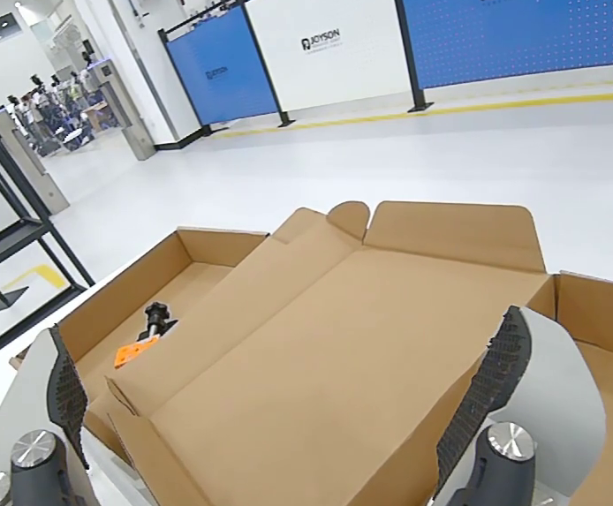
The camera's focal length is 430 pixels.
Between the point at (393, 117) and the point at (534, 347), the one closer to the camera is the point at (534, 347).
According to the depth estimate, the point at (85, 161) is four hundred ninety-nine centimetres from the camera.
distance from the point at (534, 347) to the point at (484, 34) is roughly two hundred ninety-five centimetres
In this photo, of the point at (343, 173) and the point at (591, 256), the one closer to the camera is the point at (591, 256).
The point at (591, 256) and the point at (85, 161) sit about five hundred seventeen centimetres from each other.
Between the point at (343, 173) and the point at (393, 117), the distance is seventy-six centimetres.
